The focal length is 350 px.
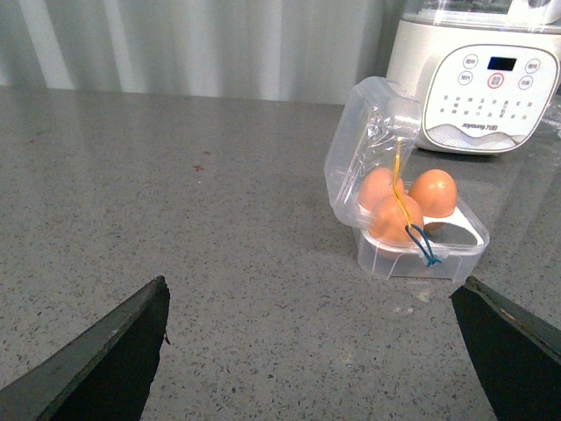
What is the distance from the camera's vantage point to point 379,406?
7.45 inches

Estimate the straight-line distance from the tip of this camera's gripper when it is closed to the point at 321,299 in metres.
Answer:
0.16

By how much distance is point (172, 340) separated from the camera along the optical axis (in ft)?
0.72

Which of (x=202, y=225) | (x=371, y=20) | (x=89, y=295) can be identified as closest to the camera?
(x=89, y=295)

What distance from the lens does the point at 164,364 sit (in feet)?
0.67

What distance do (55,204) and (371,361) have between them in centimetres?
32.8

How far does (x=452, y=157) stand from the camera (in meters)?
0.51

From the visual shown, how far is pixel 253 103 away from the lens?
0.72 meters

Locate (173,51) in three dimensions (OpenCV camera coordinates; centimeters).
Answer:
(-21.7, -33.3, 70.4)

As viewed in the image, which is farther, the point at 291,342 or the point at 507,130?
the point at 507,130

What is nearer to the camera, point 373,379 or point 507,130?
point 373,379

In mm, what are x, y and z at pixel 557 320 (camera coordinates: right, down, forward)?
(198, 75, 248)

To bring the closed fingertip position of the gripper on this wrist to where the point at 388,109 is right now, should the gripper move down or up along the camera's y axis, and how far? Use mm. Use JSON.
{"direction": "up", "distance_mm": 87}

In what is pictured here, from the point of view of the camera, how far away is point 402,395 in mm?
195

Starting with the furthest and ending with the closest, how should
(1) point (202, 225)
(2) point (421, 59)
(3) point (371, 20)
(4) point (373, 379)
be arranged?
(3) point (371, 20) → (2) point (421, 59) → (1) point (202, 225) → (4) point (373, 379)

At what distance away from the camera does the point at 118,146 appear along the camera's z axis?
0.48m

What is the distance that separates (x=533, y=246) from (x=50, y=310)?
40.6 cm

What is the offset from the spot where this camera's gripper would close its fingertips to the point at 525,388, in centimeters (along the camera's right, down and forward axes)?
(4.5, 1.7, -2.5)

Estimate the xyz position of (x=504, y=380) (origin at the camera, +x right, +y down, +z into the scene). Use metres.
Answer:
(0.053, 0.039, 0.082)

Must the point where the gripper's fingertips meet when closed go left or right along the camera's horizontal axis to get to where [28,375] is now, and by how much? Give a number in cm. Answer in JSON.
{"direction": "left", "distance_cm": 5.5}

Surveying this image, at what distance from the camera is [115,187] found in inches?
15.19

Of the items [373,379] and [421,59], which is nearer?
[373,379]

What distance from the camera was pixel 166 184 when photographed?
395 millimetres

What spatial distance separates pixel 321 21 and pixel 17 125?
554 mm

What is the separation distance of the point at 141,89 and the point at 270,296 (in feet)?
2.16

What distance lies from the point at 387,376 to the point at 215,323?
113 mm
